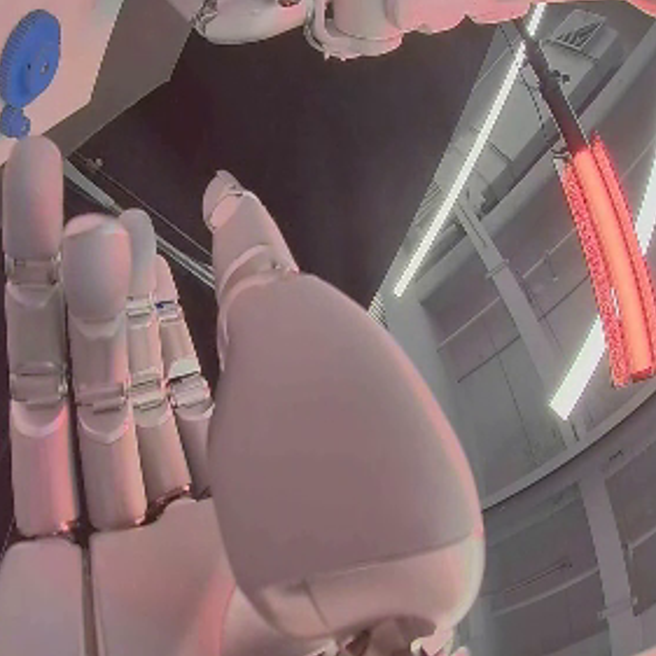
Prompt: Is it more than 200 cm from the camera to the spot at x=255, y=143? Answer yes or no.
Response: No

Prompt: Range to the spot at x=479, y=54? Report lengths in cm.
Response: The depth is 93.7 cm.

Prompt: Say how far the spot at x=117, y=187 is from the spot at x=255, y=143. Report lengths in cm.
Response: Somewhere around 58.6 cm.

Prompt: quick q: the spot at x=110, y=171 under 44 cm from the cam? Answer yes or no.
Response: No

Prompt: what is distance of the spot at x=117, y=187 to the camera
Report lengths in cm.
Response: About 100.5 cm from the camera.

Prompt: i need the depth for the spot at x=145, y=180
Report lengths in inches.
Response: 40.1 in, roughly.

